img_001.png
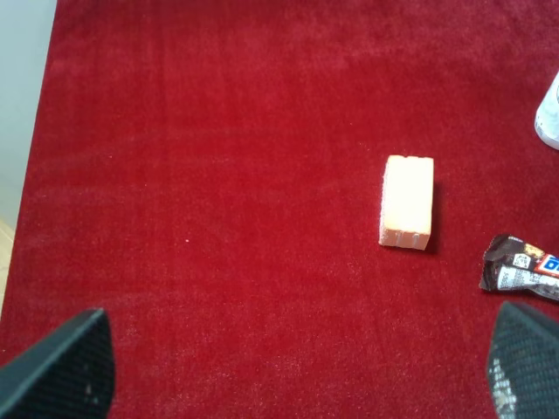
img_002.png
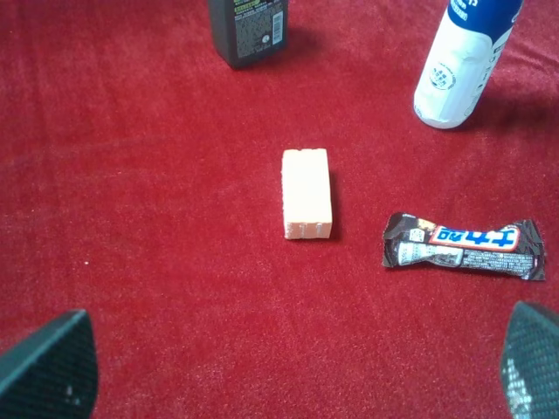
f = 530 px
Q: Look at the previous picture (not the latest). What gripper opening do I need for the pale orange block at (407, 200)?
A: 1.4 in
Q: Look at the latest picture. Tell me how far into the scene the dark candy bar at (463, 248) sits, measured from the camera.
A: 14.8 in
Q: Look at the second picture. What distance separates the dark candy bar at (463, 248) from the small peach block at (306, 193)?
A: 4.6 in
